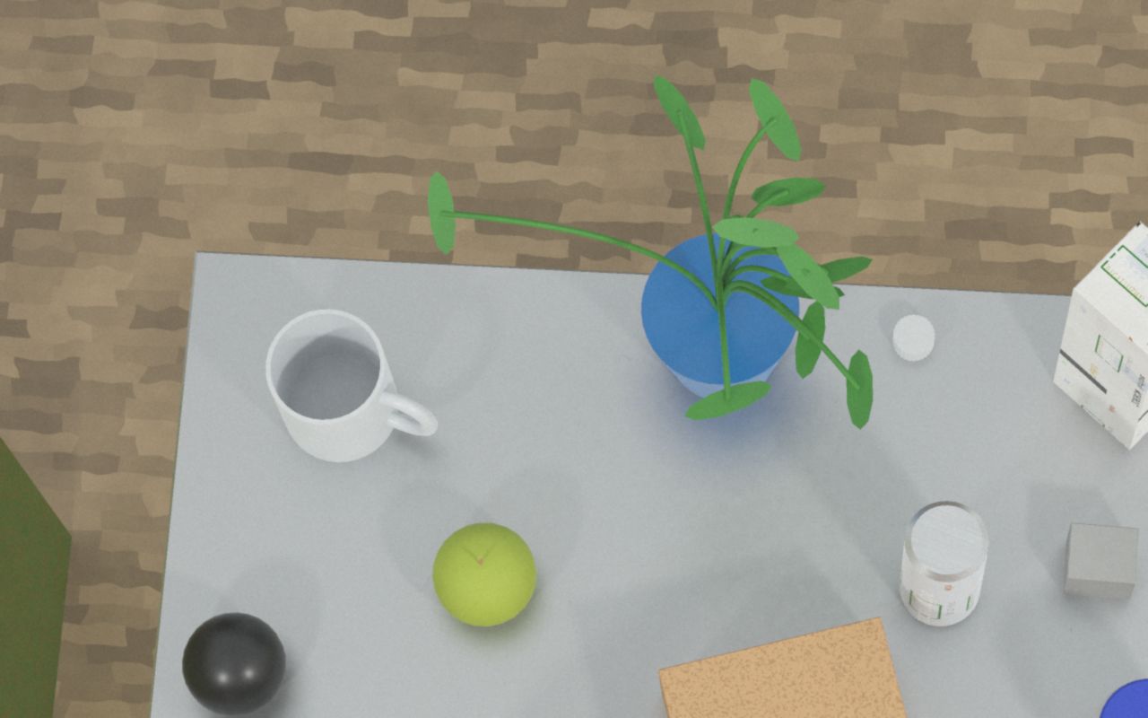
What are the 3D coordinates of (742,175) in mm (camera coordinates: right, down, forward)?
(156, -170, 3720)

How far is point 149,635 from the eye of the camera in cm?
362.5

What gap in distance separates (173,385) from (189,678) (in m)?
1.088

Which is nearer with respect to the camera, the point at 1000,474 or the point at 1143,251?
the point at 1143,251

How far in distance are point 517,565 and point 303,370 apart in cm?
21.9

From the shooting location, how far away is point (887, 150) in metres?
3.719

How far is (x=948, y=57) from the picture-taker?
147.31 inches

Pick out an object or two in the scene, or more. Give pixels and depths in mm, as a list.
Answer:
- can (943,563): 2536 mm
- ball (234,664): 2610 mm

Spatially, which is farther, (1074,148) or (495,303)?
(1074,148)

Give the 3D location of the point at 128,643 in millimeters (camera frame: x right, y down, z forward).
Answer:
(-402, 257, 3624)

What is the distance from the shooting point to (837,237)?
12.131 ft

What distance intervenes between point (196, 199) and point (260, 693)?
1.188 m

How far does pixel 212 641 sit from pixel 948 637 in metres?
0.485

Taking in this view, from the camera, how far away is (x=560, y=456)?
270.8 cm

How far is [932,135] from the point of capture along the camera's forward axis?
3.721 m

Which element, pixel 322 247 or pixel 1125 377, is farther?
pixel 322 247

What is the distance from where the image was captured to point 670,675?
258.0 centimetres

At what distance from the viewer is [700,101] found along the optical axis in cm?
374.2
